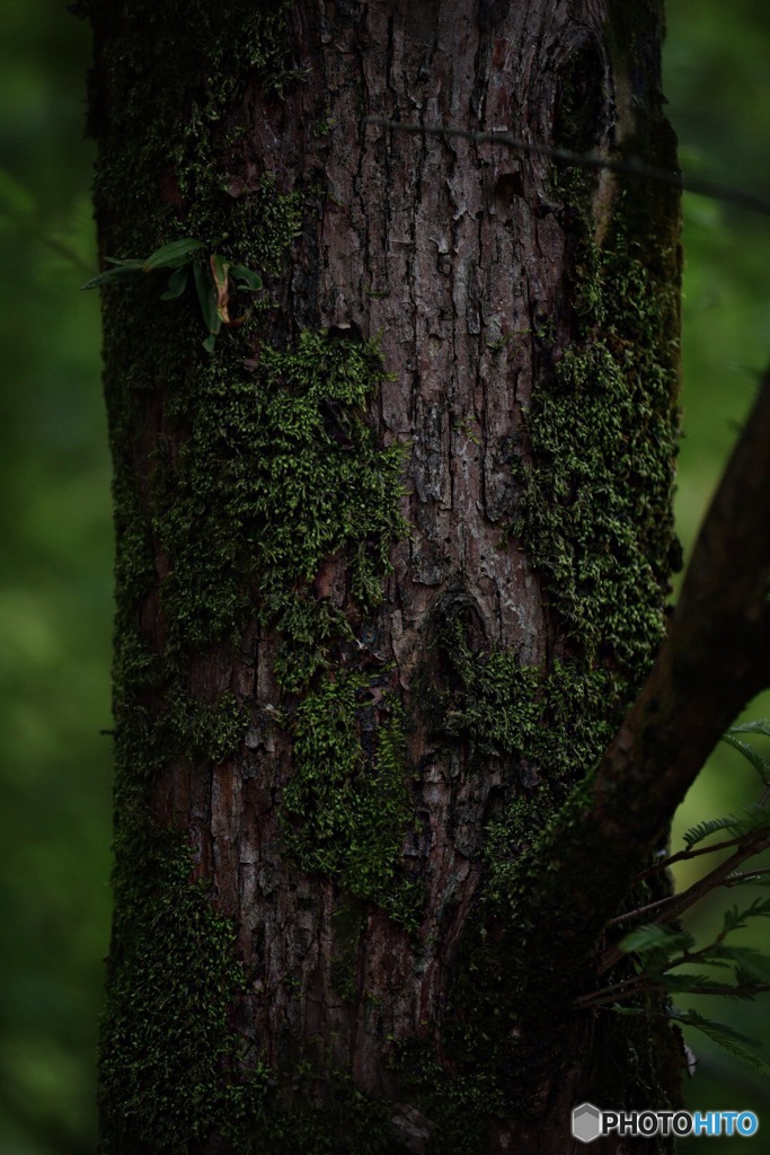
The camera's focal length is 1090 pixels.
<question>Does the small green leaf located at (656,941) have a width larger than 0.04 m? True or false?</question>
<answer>False.</answer>
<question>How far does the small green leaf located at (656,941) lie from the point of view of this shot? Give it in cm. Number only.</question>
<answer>56.4</answer>
